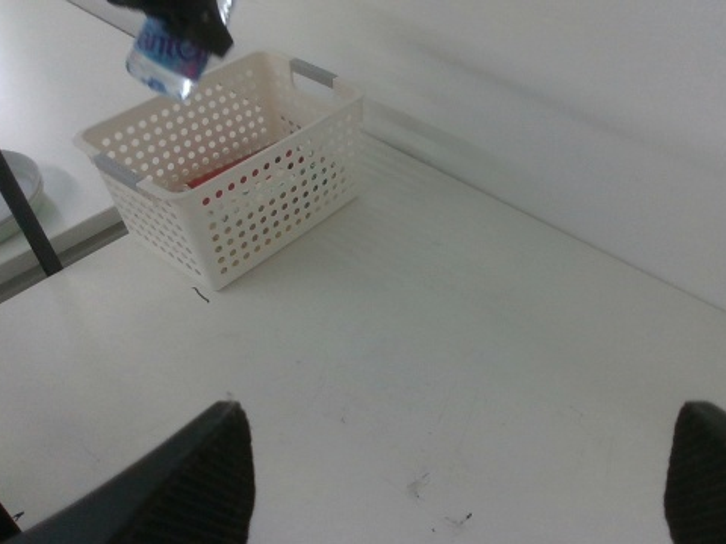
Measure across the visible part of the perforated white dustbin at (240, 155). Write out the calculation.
True span ≈ 30.0 cm
Edges: (125, 226), (351, 88)
Span in pixels = √((351 − 125)² + (226 − 88)²) = 265 px
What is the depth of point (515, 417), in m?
0.639
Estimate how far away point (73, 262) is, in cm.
80.4
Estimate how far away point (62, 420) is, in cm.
63.0
